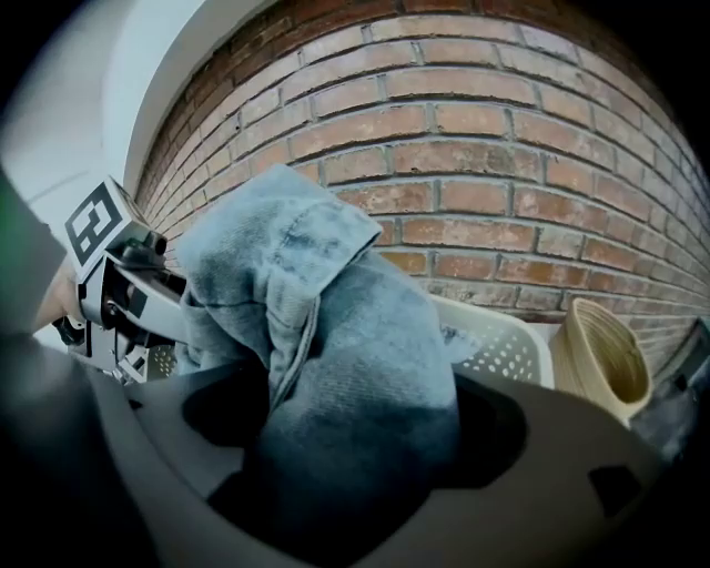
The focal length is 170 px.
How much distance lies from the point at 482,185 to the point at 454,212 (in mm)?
58

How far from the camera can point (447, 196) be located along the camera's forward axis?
213 millimetres

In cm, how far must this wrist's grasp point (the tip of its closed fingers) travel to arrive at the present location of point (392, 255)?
23.5

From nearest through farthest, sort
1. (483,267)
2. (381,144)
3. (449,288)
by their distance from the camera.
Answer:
(381,144) → (483,267) → (449,288)

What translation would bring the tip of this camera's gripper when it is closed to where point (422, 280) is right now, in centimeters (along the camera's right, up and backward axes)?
(14.5, 5.9, -19.8)

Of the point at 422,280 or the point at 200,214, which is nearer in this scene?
the point at 422,280

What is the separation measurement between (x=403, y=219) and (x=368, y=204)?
62mm

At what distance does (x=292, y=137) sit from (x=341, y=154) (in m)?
0.103

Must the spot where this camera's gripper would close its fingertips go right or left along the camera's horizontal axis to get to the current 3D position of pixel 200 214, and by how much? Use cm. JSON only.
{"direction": "left", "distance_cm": 50.1}

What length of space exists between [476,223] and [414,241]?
0.343 ft

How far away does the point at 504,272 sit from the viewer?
0.766ft

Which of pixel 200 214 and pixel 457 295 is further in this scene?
pixel 200 214

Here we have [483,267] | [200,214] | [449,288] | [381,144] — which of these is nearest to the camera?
[381,144]

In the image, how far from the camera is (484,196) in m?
0.191

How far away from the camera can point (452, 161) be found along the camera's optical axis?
0.184 metres

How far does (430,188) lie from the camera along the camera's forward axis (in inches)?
8.50

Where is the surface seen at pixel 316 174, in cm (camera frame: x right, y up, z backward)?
(-5.7, 19.2, -26.3)

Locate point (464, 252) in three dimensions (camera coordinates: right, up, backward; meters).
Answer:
(0.192, 0.052, -0.247)

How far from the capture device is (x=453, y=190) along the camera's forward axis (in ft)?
0.673

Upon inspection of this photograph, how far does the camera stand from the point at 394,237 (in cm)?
28.0

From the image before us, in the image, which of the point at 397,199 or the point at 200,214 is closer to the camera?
the point at 397,199

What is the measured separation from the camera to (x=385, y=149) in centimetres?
20.7

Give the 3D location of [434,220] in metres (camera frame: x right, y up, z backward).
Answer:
(0.134, 0.100, -0.239)

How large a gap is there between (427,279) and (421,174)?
7.10 inches

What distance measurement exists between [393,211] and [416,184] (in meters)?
0.055

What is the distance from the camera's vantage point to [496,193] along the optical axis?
0.181 meters
